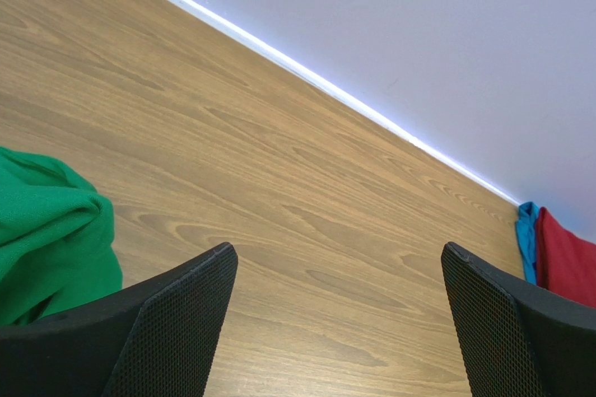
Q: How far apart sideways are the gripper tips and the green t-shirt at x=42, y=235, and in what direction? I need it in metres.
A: Left by 0.126 metres
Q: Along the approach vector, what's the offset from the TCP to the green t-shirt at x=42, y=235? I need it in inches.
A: Approx. 0.3 inches
